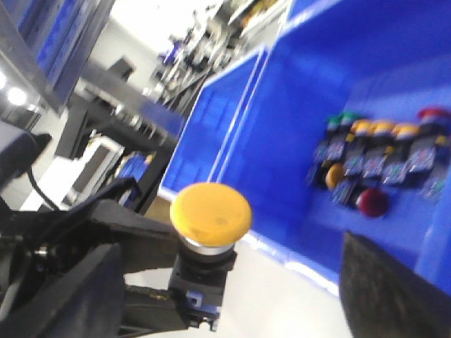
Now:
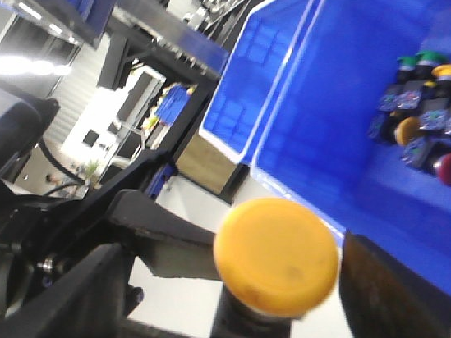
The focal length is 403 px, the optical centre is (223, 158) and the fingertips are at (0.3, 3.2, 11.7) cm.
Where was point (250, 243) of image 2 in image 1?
[191, 204]
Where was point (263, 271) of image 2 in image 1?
[201, 220]
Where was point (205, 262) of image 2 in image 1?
[164, 250]
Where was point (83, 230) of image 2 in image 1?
[65, 230]
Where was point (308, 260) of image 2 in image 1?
[230, 214]
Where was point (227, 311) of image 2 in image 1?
[178, 267]
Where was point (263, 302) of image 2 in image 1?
[201, 236]
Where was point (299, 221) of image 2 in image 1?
[226, 195]
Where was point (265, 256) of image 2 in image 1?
[201, 211]
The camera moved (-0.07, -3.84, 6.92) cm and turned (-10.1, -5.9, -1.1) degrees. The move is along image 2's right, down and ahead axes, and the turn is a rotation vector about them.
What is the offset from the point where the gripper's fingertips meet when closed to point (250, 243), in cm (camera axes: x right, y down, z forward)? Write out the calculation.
Same point in image 1: (191, 204)
Lens distortion: small
Corrected for the turn = (191, 204) rotated by (10.1, 5.9, 1.1) degrees = (233, 132)
Disparity in y = 132 − 243 = -111 px
Pixels from centre = 132 − 158 = -26 px
Depth = (focal length × move down − pixels from centre × move ahead) / disparity = (403 × (-3.84) − (-26) × 6.92) / (-111) = (-1547.52 − (-179.92)) / (-111) = -1367.6 / (-111) = 12.3 cm
Right of the camera = (x − centre x) × depth / focal length = (250 − 223) × 12.3 / 403 = 0.8 cm
Down from the camera = (y − centre y) × depth / focal length = (243 − 158) × 12.3 / 403 = 2.6 cm
Offset = (right, down, depth) − fingertips = (0.8, 2.6, 12.3) − (0.3, 3.2, 11.7) = (0.5, -0.6, 0.6) cm
Between the fingers? maybe
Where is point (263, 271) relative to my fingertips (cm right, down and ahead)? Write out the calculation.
Same point in image 1: (201, 220)
Lens distortion: small
Corrected for the turn = (201, 220) rotated by (10.1, 5.9, 1.1) degrees = (242, 148)
Disparity in y = 148 − 271 = -123 px
Pixels from centre = 148 − 158 = -10 px
Depth = (focal length × move down − pixels from centre × move ahead) / disparity = (403 × (-3.84) − (-10) × 6.92) / (-123) = (-1547.52 − (-69.2)) / (-123) = -1478.32 / (-123) = 12.0 cm
Right of the camera = (x − centre x) × depth / focal length = (263 − 223) × 12.0 / 403 = 1.2 cm
Down from the camera = (y − centre y) × depth / focal length = (271 − 158) × 12.0 / 403 = 3.4 cm
Offset = (right, down, depth) − fingertips = (1.2, 3.4, 12.0) − (0.3, 3.2, 11.7) = (0.9, 0.2, 0.3) cm
Between the fingers? yes
